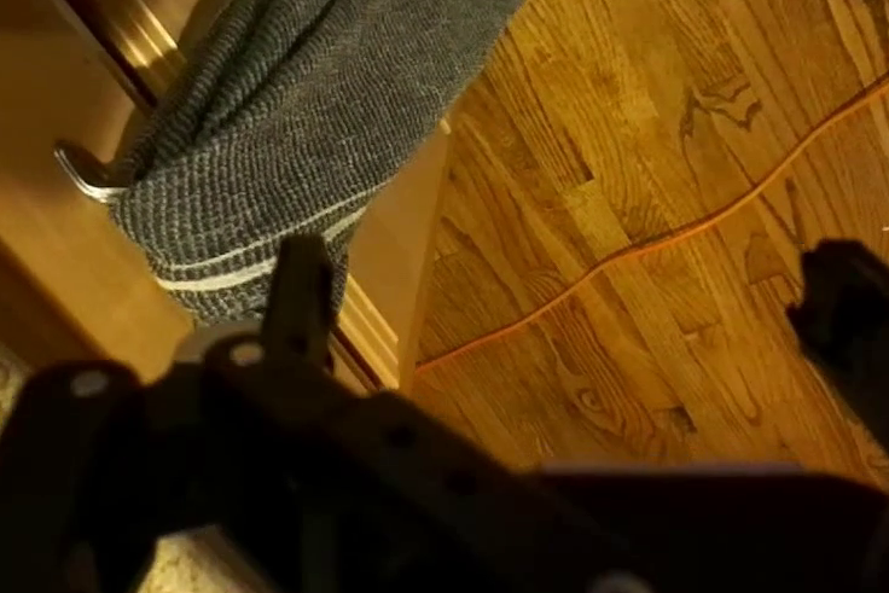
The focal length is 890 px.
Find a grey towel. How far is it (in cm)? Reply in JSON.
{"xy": [342, 52], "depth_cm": 41.9}
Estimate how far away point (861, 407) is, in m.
0.140
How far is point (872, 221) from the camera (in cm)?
119.4
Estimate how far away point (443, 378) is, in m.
1.461
